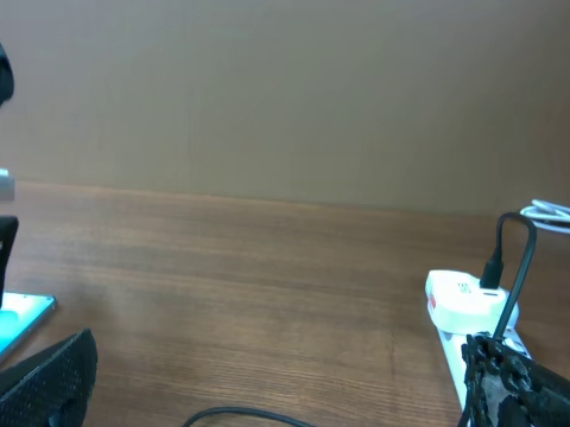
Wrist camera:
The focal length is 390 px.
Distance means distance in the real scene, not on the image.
A straight line from pixel (425, 161) to pixel (67, 297) would be 517 mm long.
Taking depth into account, pixel (252, 332) and pixel (203, 48) are 414 mm apart.
From the viewpoint of this photo, pixel (238, 189) is 649 mm away.
